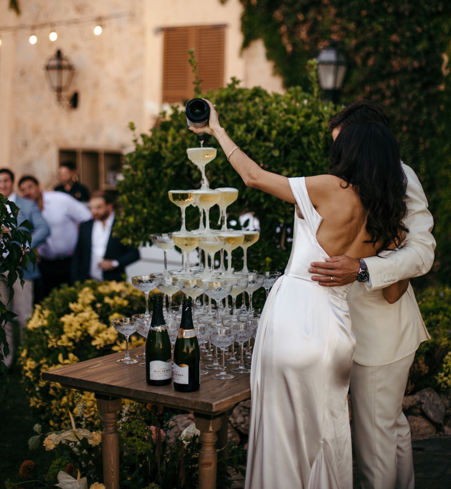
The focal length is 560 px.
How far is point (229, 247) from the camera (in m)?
2.693
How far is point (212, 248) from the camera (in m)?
2.592
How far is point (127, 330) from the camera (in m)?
2.588
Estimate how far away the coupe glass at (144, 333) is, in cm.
255.5
